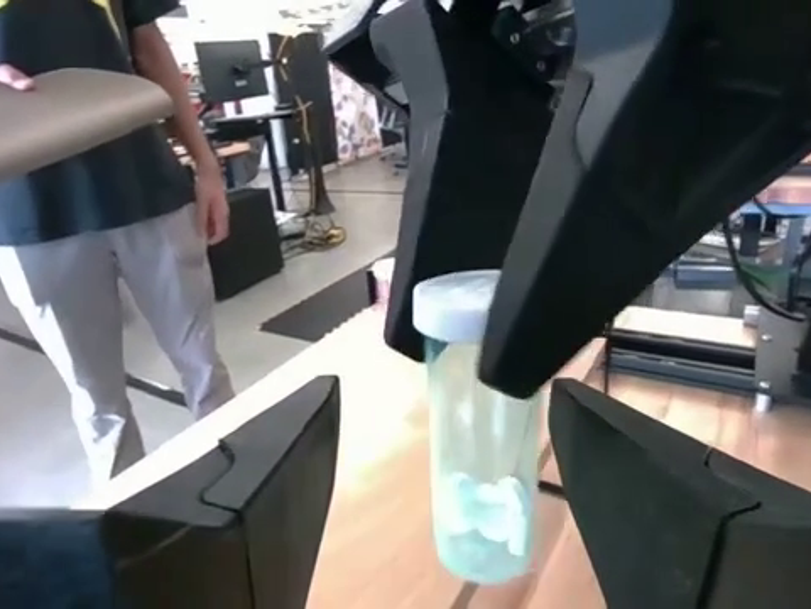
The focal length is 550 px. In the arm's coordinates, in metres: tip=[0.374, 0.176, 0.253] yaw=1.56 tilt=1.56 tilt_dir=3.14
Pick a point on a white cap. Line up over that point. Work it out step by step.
White cap: at (453, 296)
Spot straight below the gripper: (466, 537)
Offset right in the image ≈ 0.002 m
Offset up in the image ≈ 0.010 m
Image right, in the arm's axes = (cos(yaw), sin(yaw)) = (cos(1.56), sin(1.56)) = (0.011, 1.000)
Image up, in the arm's axes = (-sin(yaw), cos(yaw)) = (-1.000, 0.011)
Move = offset right * image right + offset up * image up = 0.002 * (0.011, 1.000) + 0.010 * (-1.000, 0.011) = (-0.010, 0.002) m
Target = tip + move = (0.374, 0.176) + (-0.010, 0.002) = (0.364, 0.178) m
Distance to move = sqrt((-0.010)^2 + 0.002^2) = 0.010 m
Lined up to begin with (within 0.02 m)? 0.010 < 0.02, so yes
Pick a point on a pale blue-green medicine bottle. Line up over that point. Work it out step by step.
Pale blue-green medicine bottle: at (482, 423)
Spot straight below the gripper: (466, 537)
Offset right in the image ≈ 0.005 m
Offset up in the image ≈ 0.004 m
Image right, in the arm's axes = (cos(yaw), sin(yaw)) = (cos(1.56), sin(1.56)) = (0.011, 1.000)
Image up, in the arm's axes = (-sin(yaw), cos(yaw)) = (-1.000, 0.011)
Move = offset right * image right + offset up * image up = 0.005 * (0.011, 1.000) + 0.004 * (-1.000, 0.011) = (-0.004, 0.005) m
Target = tip + move = (0.374, 0.176) + (-0.004, 0.005) = (0.370, 0.181) m
Distance to move = sqrt((-0.004)^2 + 0.005^2) = 0.006 m
Lined up to begin with (within 0.02 m)? 0.006 < 0.02, so yes
